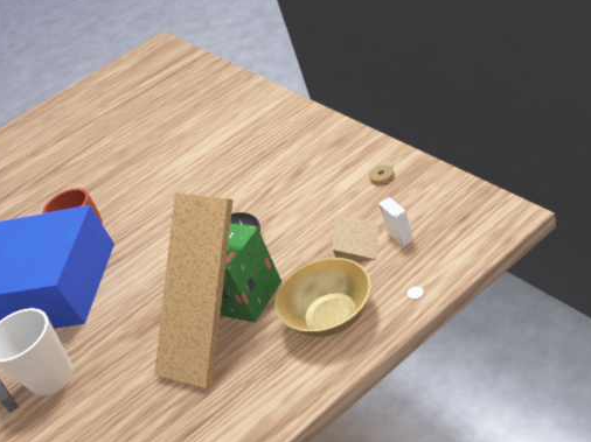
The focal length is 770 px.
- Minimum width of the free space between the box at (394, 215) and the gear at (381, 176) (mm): 99
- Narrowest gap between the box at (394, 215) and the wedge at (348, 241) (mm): 14
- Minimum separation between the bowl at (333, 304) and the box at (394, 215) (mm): 81
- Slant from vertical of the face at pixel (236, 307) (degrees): 0
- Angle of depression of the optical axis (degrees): 38
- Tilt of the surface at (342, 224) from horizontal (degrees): 30
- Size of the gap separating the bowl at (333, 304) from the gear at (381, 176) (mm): 196
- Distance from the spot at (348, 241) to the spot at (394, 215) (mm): 79
